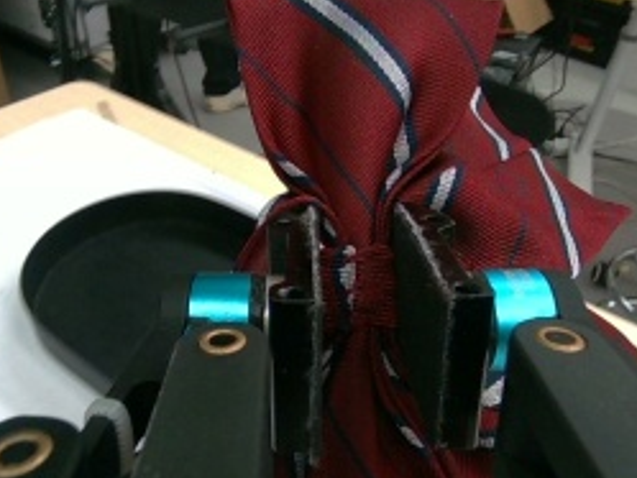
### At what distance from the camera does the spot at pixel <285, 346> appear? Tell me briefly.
Measured from the camera, the spot at pixel <285, 346> is 7.9 cm away.

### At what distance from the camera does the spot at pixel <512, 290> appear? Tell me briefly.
Measured from the camera, the spot at pixel <512, 290> is 8.0 cm away.

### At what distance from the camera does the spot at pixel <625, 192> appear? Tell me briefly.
Measured from the camera, the spot at pixel <625, 192> is 176.9 cm away.

